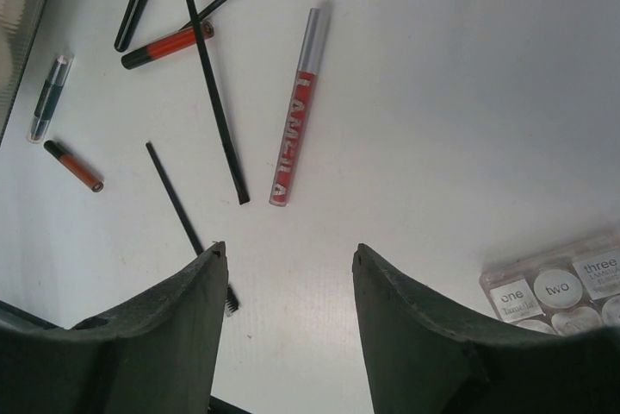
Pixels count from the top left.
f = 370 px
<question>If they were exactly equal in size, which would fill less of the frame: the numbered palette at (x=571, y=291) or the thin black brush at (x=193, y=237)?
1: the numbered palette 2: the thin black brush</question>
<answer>2</answer>
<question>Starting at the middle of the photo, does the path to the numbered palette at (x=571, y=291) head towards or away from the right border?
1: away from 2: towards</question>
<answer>2</answer>
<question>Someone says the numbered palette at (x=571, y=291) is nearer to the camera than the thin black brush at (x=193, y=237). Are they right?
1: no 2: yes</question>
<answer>2</answer>
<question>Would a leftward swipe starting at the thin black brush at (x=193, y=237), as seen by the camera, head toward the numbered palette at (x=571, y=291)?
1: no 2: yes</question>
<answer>1</answer>
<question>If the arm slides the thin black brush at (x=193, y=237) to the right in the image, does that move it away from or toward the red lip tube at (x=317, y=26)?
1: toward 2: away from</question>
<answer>1</answer>
